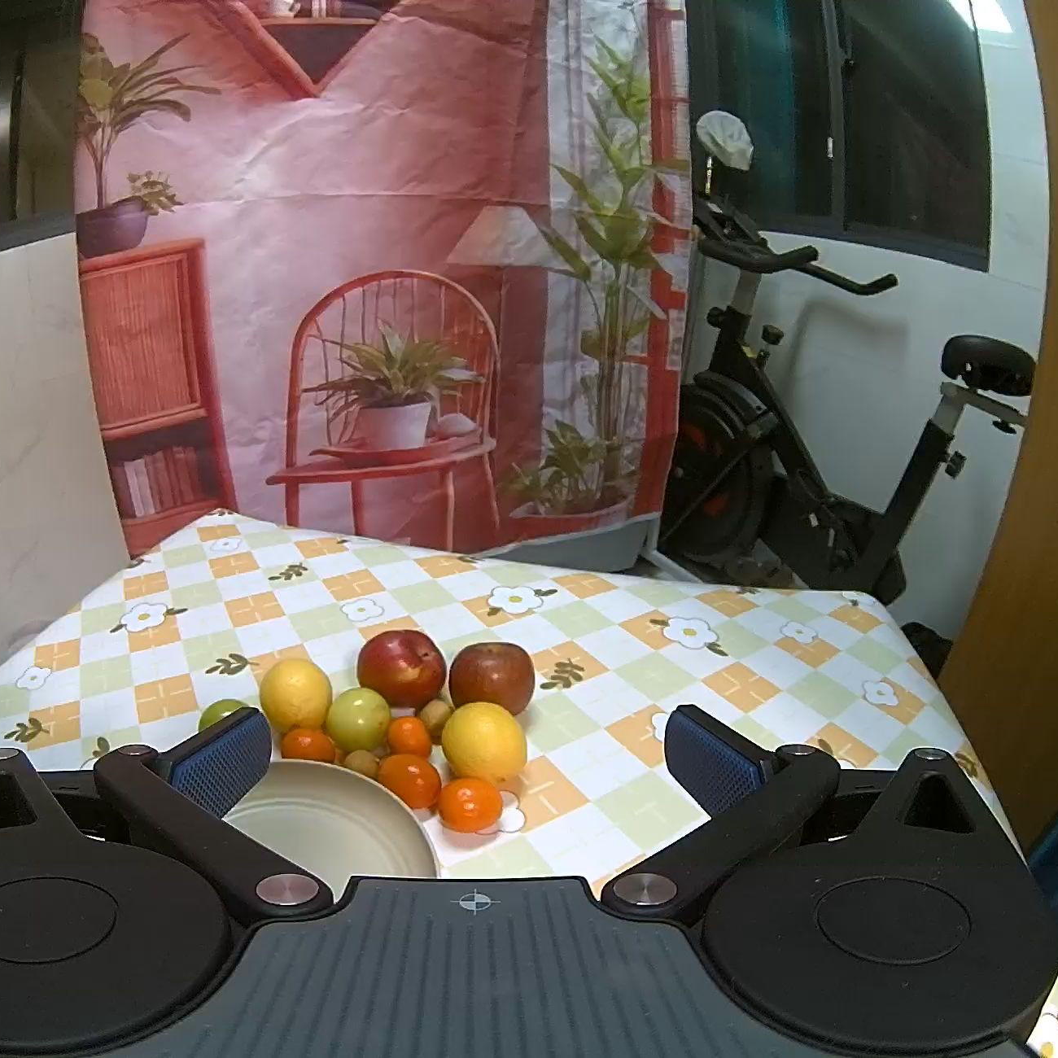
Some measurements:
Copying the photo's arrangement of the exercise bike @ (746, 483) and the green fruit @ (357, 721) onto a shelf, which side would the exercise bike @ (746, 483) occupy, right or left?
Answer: Right.
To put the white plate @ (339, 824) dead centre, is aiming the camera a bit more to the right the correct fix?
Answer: No.
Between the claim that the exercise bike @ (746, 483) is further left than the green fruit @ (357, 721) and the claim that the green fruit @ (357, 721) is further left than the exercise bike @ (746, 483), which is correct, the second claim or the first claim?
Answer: The second claim.
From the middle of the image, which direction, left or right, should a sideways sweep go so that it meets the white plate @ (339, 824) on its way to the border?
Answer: Left.
